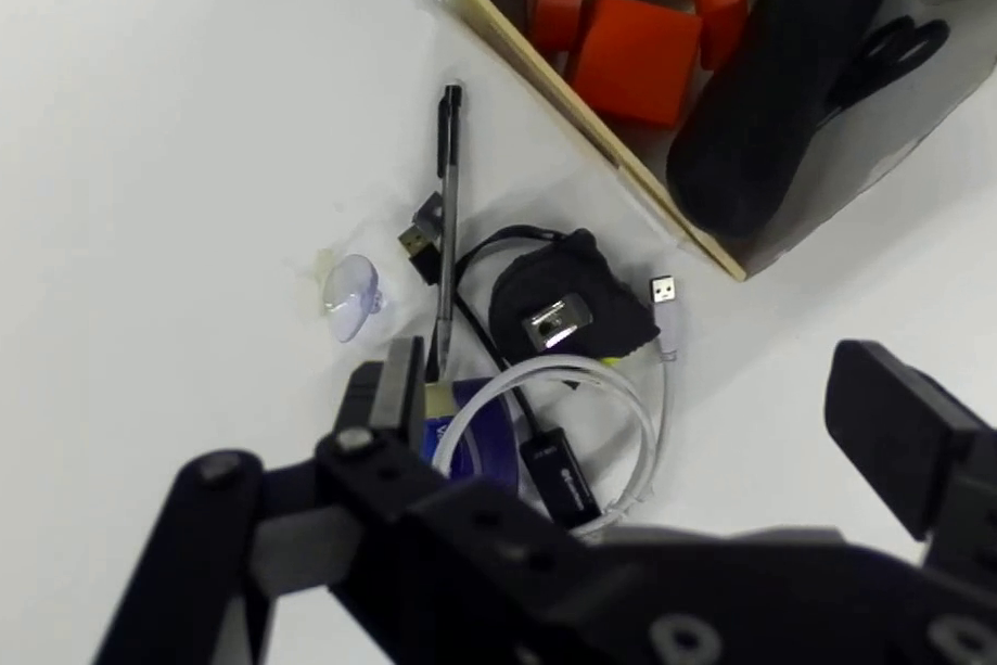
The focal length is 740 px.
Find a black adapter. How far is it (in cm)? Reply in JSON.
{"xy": [560, 477], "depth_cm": 40.6}
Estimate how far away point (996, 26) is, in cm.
30.4
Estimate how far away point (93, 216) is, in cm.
38.8
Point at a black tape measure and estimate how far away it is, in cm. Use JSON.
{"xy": [597, 303], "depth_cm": 36.7}
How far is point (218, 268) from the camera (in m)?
0.395
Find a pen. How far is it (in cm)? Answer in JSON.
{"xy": [450, 208], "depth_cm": 38.0}
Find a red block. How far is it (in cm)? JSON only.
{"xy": [638, 58], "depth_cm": 32.6}
